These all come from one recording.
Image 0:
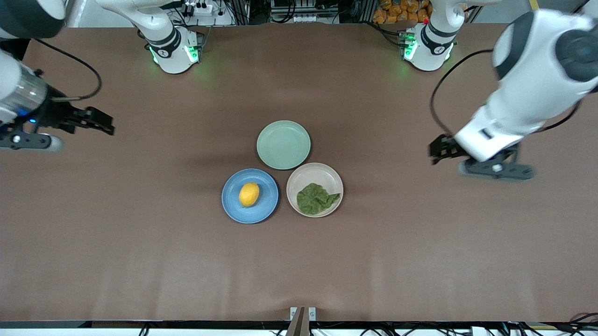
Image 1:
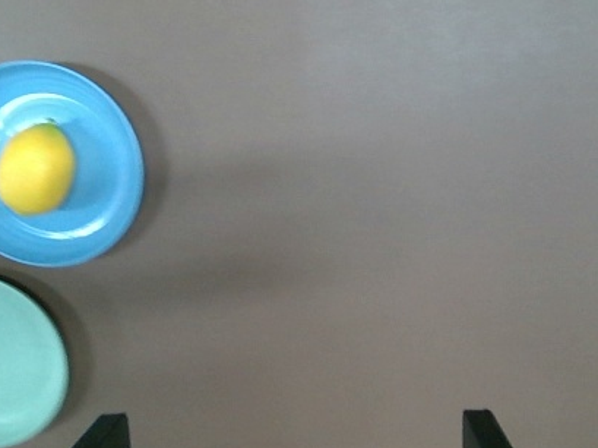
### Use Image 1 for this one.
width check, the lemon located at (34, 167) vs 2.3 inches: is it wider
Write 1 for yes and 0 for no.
1

